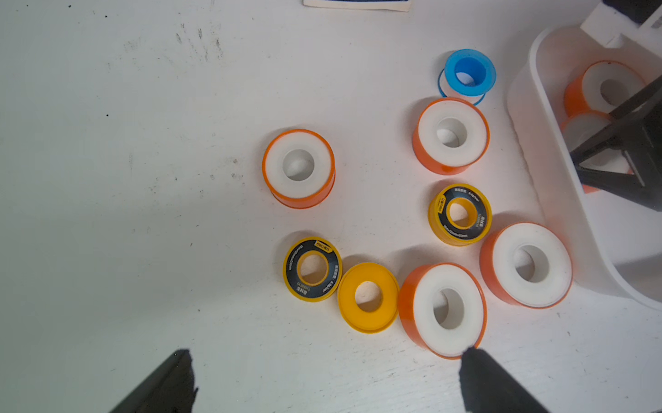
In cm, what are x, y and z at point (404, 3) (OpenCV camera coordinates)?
(8.7, -22.5, 35.0)

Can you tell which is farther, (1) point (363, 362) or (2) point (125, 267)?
(2) point (125, 267)

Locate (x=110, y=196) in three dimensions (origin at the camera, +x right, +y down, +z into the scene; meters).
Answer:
(-0.222, -0.010, 0.316)

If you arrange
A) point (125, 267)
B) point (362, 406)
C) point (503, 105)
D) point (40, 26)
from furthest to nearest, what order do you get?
point (40, 26) > point (503, 105) > point (125, 267) > point (362, 406)

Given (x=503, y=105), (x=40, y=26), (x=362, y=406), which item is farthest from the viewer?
(x=40, y=26)

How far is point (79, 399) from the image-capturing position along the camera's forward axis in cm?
27.7

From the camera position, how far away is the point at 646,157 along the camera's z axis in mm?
201

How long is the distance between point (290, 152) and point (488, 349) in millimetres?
249

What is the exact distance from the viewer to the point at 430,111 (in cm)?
30.5

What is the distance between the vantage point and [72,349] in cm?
28.6

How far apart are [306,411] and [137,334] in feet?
0.537

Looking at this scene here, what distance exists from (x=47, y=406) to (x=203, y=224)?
0.188 m

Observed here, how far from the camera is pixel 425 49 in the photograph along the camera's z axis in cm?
34.7

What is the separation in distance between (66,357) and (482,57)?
1.591 feet

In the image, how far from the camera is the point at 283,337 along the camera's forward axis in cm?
28.4

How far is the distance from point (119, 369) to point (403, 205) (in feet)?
0.966

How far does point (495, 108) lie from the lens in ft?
1.083

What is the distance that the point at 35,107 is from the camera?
0.339m

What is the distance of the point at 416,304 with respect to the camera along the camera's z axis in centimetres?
24.9

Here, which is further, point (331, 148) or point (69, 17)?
point (69, 17)

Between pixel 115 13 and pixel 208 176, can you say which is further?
pixel 115 13

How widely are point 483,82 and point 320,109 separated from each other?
174 millimetres

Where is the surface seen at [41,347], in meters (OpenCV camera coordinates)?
(-0.258, 0.118, 0.286)
